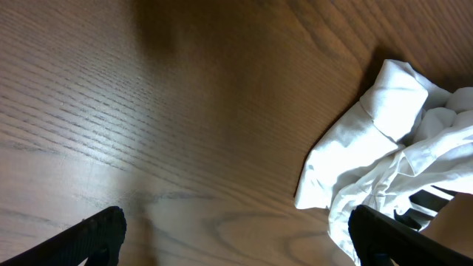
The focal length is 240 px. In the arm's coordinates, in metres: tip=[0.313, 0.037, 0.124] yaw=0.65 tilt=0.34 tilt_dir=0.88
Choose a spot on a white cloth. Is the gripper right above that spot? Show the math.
White cloth: at (363, 170)
Where the gripper would land: (187, 117)
Offset right in the picture ≈ 0.207 m
Offset up in the picture ≈ -0.082 m
Picture right, in the arm's axes = (cos(yaw), sin(yaw)) = (cos(0.65), sin(0.65)) = (0.796, 0.605)
Picture up, in the arm's axes = (-sin(yaw), cos(yaw)) = (-0.605, 0.796)
Move = offset right * picture right + offset up * picture up = 0.207 * (0.796, 0.605) + (-0.082) * (-0.605, 0.796) = (0.214, 0.060) m
Goal = tip + move = (0.313, 0.037) + (0.214, 0.060) = (0.527, 0.097) m
Length of the move = sqrt(0.214^2 + 0.060^2) = 0.222 m
Lined up (within 0.02 m)? 0.222 >= 0.02, so no
